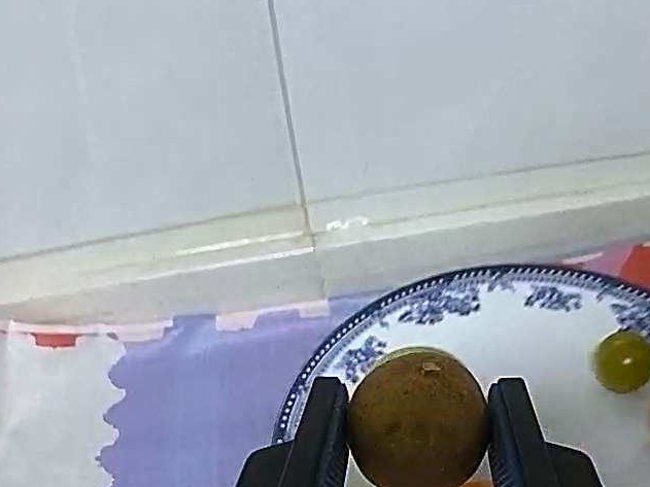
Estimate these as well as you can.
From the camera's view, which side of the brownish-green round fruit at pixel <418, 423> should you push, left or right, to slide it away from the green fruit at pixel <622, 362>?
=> Right.
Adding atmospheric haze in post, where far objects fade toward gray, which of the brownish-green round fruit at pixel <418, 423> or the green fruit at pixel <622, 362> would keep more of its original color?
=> The brownish-green round fruit.
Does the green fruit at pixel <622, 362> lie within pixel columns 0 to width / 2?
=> No.
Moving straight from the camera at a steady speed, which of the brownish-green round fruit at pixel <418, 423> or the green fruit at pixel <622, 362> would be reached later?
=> The green fruit.
